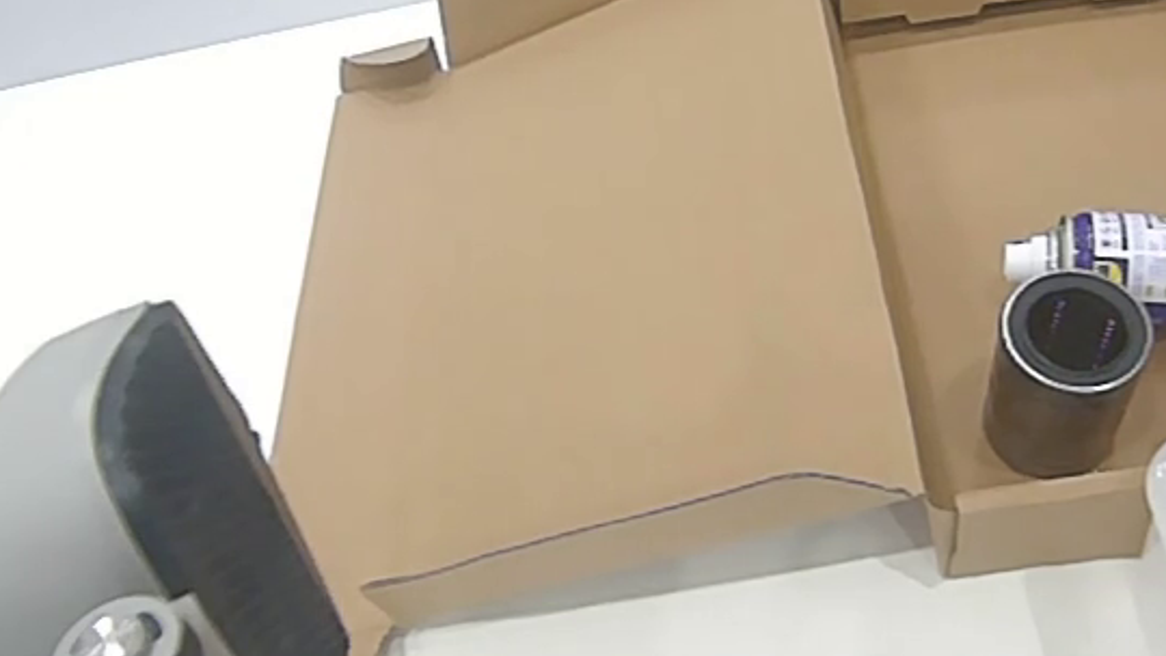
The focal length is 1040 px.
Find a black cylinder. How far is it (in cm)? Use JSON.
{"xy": [1069, 342], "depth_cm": 37.2}
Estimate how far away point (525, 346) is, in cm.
43.3
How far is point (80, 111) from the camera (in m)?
0.595
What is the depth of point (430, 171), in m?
0.514
